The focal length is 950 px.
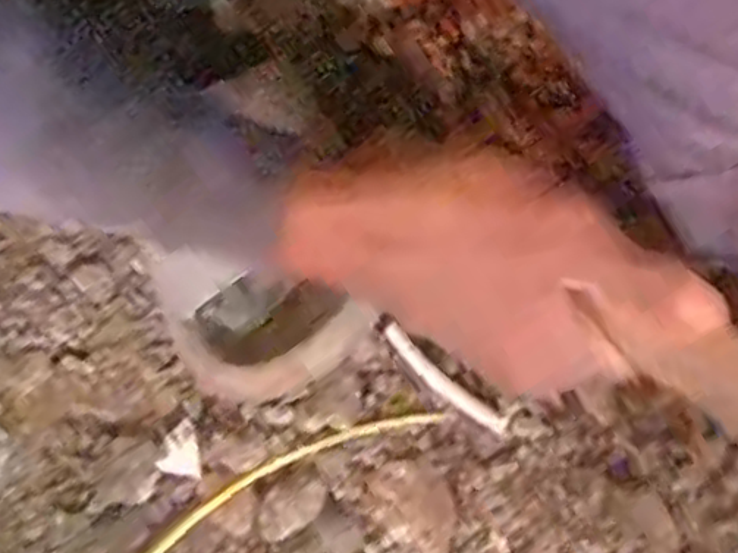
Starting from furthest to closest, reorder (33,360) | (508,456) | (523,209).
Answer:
(33,360) > (508,456) > (523,209)

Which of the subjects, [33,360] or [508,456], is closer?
[508,456]

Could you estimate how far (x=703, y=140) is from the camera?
0.30 m

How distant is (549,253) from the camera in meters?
0.32

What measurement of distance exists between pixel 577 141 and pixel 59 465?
1.012 ft

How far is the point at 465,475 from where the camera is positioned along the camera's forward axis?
1.446 ft

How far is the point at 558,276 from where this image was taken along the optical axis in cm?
31.7

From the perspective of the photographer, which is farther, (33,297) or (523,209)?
(33,297)

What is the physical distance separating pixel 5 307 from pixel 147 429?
0.11m

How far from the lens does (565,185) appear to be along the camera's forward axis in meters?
0.31

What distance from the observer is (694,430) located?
445 millimetres

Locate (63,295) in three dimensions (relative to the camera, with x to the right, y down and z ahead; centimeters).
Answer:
(-15.5, 0.9, 51.2)

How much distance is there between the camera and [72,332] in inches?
19.76

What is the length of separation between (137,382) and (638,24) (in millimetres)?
306

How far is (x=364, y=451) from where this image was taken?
0.45 meters

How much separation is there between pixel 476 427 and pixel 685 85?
0.21m

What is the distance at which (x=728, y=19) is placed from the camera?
0.934 ft

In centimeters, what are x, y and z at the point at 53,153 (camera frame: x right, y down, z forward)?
(-11.0, -4.4, 34.9)

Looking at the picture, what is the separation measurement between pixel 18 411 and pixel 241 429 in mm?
115

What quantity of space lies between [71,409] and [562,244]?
27.7 centimetres

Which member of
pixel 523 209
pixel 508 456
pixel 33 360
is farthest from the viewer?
pixel 33 360

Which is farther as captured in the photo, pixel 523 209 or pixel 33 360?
pixel 33 360

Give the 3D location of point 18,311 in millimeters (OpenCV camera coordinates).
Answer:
(-177, 17, 509)
